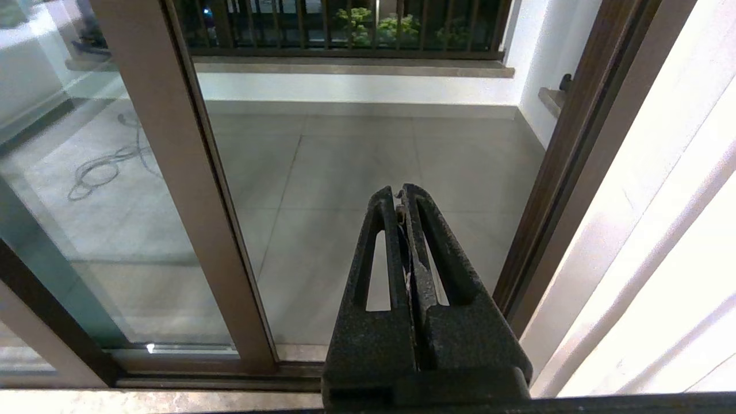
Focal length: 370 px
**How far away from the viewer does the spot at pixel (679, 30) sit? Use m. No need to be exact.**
0.42 metres.

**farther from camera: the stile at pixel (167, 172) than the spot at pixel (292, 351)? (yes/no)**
No.

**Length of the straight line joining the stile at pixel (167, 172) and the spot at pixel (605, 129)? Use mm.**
666 millimetres.

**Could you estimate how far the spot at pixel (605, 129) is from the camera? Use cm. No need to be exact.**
53 centimetres.

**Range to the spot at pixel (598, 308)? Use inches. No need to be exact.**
28 inches.

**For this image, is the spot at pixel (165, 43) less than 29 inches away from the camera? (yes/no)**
Yes.

